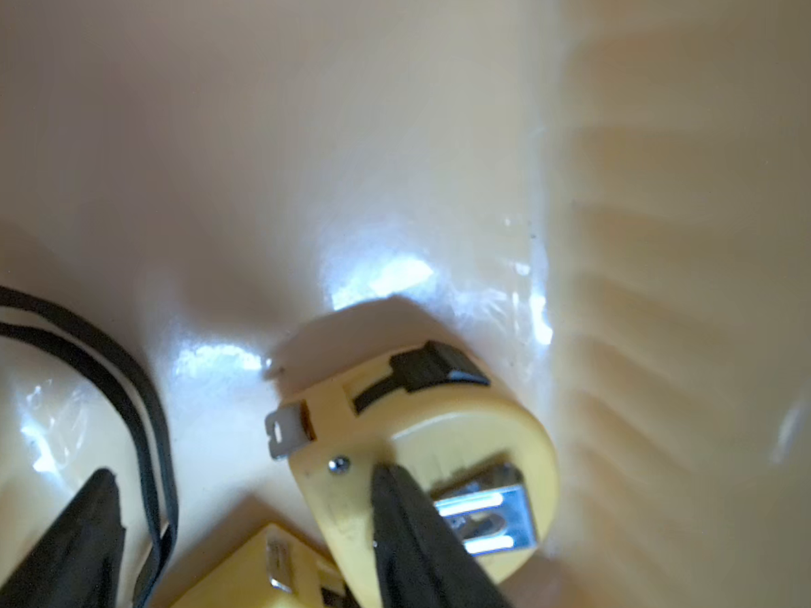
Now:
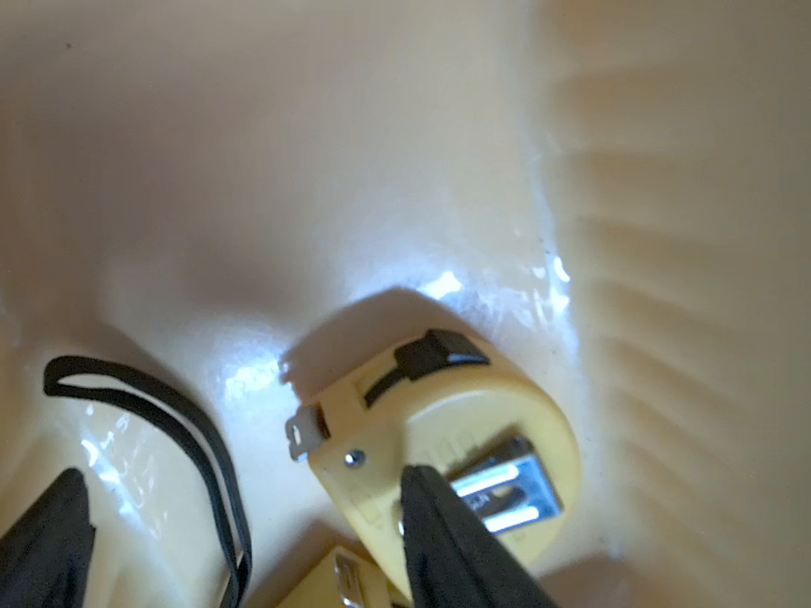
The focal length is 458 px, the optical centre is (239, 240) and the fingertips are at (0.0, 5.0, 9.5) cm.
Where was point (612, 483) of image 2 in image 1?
[562, 486]
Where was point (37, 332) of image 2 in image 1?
out of view
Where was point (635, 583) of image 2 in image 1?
[565, 581]
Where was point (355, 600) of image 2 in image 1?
[282, 581]
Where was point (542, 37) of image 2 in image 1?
out of view
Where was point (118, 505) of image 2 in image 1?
[34, 460]
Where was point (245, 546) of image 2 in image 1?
[171, 515]
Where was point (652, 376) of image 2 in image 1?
[625, 387]
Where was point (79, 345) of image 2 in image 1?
[3, 276]
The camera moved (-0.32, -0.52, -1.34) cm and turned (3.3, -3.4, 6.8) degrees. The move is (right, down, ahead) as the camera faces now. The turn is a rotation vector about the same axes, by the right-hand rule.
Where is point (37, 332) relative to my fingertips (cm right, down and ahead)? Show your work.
In image 1: out of view, so can't triangulate
Depth by eye: about 11.7 cm
Right of the camera: about -5.2 cm
Down from the camera: about 2.2 cm
Offset = (right, down, depth) - fingertips = (-5.2, 2.2, 11.7) - (0.0, 5.0, 9.5) = (-5.2, -2.8, 2.2) cm
Would closing now pinch that exact spot? no
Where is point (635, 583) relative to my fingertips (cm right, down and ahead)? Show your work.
In image 1: (565, 581)
Lens distortion: small, but non-square pixels can throw off triangulation
Depth by eye: about 13.8 cm
Right of the camera: about 12.0 cm
Down from the camera: about 9.7 cm
Offset = (right, down, depth) - fingertips = (12.0, 9.7, 13.8) - (0.0, 5.0, 9.5) = (12.0, 4.7, 4.3) cm
Would closing now pinch that exact spot? no
